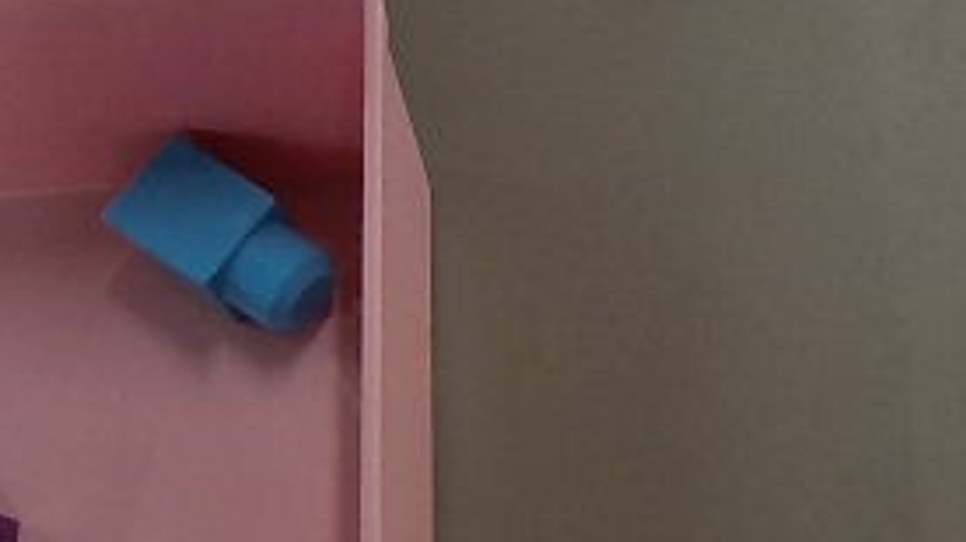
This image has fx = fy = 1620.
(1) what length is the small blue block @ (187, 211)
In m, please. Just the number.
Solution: 0.064
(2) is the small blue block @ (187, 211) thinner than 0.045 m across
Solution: Yes.
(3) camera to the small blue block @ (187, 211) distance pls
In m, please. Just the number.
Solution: 0.442
